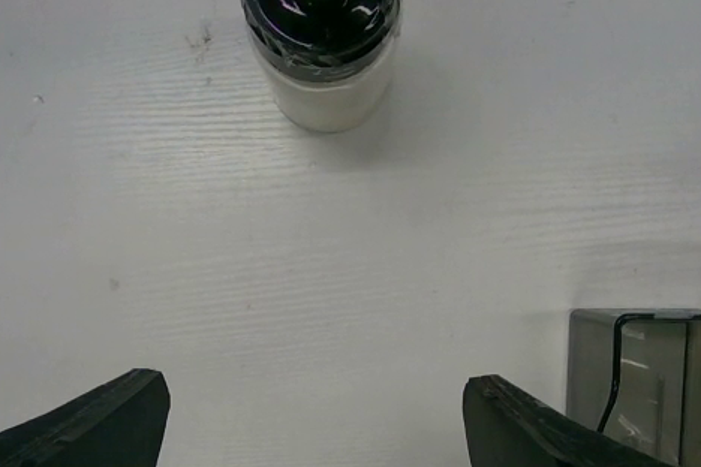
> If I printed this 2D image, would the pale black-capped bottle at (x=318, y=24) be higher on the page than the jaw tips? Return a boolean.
true
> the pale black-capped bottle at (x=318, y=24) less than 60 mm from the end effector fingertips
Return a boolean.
false
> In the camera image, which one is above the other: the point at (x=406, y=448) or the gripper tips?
the gripper tips
